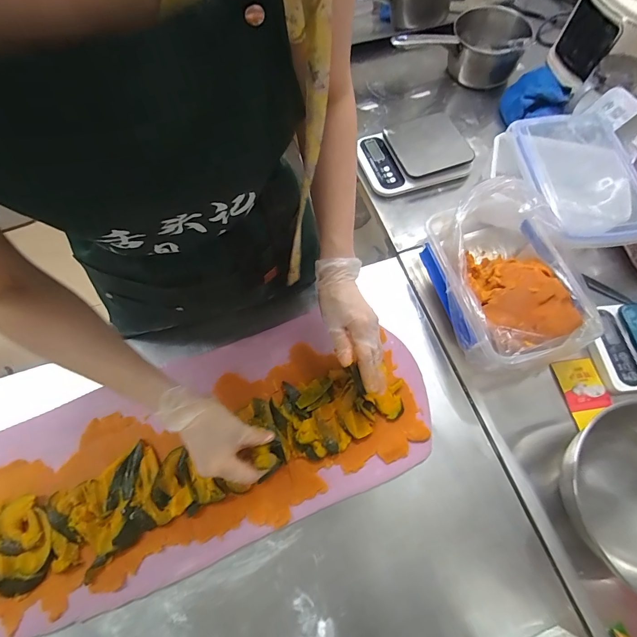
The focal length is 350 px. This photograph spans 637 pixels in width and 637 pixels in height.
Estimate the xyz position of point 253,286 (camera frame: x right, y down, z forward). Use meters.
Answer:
(-0.091, -0.045, 0.496)

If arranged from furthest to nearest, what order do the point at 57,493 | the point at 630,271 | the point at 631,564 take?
the point at 630,271 → the point at 57,493 → the point at 631,564

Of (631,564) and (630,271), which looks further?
(630,271)

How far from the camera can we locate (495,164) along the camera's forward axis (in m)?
0.591

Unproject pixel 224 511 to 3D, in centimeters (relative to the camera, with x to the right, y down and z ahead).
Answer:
(-12.4, 25.4, 46.0)

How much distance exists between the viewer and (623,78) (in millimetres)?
693

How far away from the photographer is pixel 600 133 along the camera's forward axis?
0.612m

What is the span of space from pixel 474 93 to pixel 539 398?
0.679 metres

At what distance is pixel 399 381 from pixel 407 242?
0.841ft

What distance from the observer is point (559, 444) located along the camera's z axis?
0.490m

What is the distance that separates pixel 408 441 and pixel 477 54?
30.94 inches

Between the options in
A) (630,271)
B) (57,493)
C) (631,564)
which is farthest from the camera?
(630,271)

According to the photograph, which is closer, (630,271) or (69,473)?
(69,473)

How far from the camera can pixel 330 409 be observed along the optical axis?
499 millimetres

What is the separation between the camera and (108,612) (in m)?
0.429

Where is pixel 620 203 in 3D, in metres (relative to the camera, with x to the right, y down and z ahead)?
(0.481, -0.182, 0.561)

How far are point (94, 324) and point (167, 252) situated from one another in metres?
0.117

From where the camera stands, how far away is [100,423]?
0.513 m

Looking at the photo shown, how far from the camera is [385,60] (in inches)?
32.49

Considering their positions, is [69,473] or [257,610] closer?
[257,610]

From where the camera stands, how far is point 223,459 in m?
0.392

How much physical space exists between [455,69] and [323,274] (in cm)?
66.4

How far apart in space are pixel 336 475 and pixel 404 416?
0.415ft
